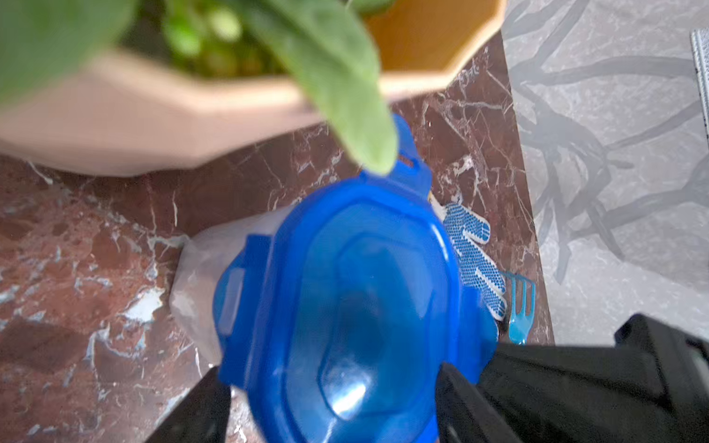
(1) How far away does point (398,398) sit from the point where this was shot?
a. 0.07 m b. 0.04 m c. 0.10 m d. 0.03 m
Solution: c. 0.10 m
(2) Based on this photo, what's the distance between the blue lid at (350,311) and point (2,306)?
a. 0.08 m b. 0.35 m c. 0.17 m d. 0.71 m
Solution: c. 0.17 m
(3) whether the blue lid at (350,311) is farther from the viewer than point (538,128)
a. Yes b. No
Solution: b. No
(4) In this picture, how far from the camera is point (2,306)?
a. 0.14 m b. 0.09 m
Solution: a. 0.14 m
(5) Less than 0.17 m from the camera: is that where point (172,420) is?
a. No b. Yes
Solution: b. Yes
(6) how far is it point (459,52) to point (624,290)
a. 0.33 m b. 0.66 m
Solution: b. 0.66 m
